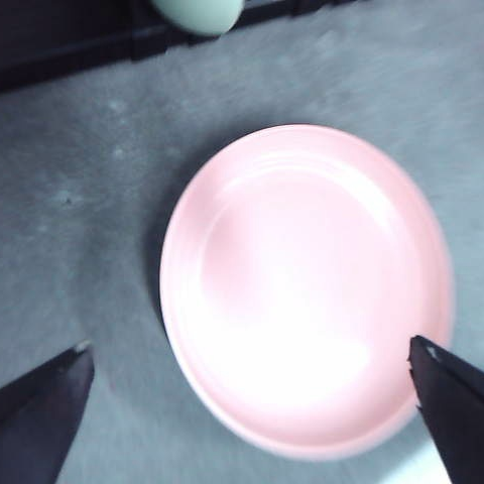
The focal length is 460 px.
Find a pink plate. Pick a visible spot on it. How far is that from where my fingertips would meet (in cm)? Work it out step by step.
Where the fingertips would meet: pixel (256, 352), depth ≈ 12.3 cm
Pink plate: pixel (306, 287), depth ≈ 30.9 cm
Forward = object depth - fingertip depth = 30.9 - 12.3 = 18.6 cm
Right of the fingertips ≈ 3.5 cm
Down from the fingertips ≈ 0.1 cm
Total distance = sqrt(forward^2 + right^2 + down^2) = sqrt(18.6^2 + 3.5^2 + 0.1^2) = 18.9 cm
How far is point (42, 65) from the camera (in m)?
0.27
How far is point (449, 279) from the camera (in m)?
0.32
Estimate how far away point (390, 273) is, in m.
0.33
